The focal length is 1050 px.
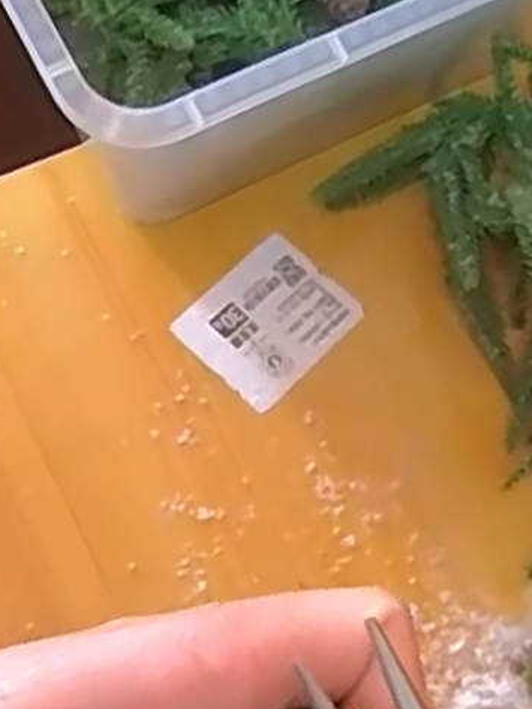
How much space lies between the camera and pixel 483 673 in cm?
34.8

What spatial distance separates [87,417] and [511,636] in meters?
0.16

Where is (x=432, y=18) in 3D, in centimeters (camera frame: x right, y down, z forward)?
(4.6, -9.2, 28.4)

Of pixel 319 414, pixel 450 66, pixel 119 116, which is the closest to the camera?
pixel 119 116

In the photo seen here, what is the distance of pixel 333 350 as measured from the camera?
39.0 centimetres

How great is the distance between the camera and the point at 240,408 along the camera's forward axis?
14.95 inches

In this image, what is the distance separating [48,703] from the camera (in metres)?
0.17

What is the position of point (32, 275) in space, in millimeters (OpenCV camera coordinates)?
(-88, -30, 394)

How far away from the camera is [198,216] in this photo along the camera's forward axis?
0.41m

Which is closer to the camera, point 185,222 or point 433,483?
point 433,483

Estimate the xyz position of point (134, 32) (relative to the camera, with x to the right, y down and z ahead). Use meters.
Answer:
(-0.045, -0.111, 0.357)

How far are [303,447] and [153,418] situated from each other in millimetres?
55

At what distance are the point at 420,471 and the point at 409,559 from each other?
0.102 ft

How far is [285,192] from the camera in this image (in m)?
0.41

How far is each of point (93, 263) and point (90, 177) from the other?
37 mm

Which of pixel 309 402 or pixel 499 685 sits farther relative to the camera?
pixel 309 402

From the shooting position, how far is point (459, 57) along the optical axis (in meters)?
0.43

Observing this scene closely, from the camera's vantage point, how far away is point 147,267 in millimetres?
400

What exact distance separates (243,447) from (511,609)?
10.7cm

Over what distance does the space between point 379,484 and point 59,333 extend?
0.13m

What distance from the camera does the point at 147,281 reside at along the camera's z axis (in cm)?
39.8

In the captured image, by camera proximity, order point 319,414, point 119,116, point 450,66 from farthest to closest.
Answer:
point 450,66 → point 319,414 → point 119,116

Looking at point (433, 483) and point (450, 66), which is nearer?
point (433, 483)
